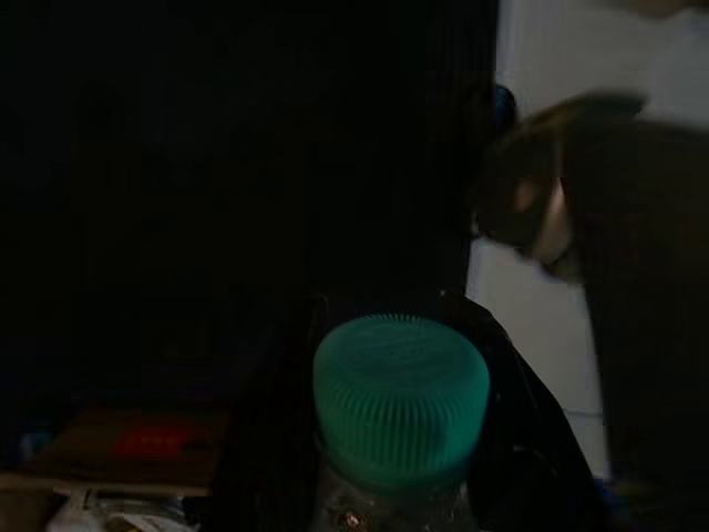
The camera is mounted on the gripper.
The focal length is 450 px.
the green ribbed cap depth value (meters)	0.07
